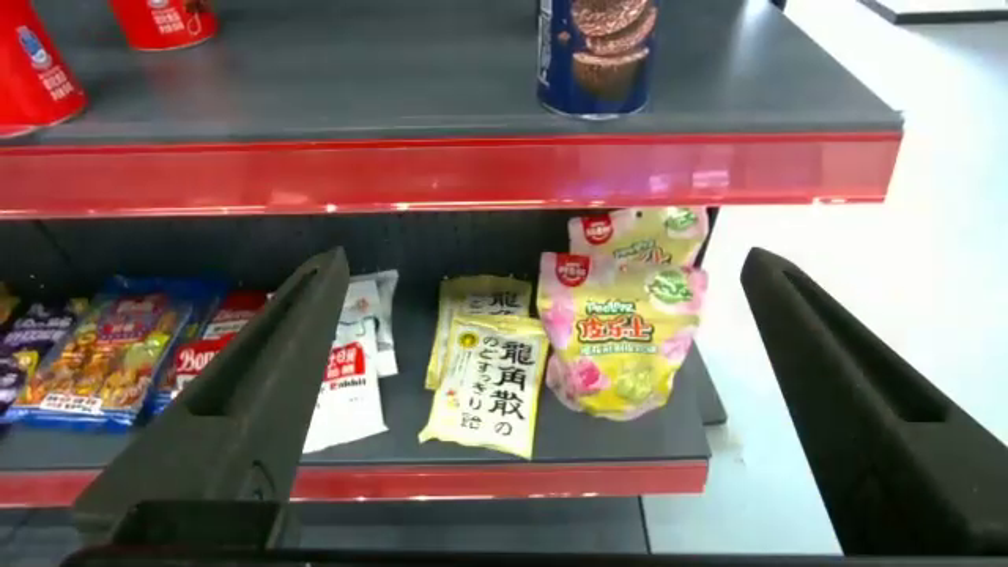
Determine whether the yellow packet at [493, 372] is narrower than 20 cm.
yes
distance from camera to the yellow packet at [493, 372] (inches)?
25.6 in
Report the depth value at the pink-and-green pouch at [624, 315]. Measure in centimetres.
54.7 cm
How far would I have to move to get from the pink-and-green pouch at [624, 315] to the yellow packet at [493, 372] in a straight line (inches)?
7.4 in
